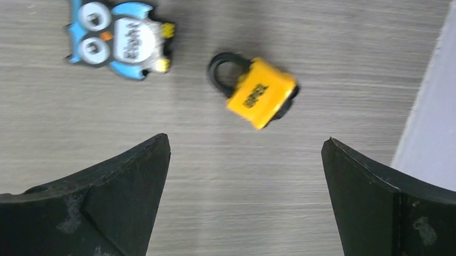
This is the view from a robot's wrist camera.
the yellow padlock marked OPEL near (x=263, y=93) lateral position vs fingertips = right 1.3 centimetres
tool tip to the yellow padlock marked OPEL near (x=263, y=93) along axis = 6.1 centimetres
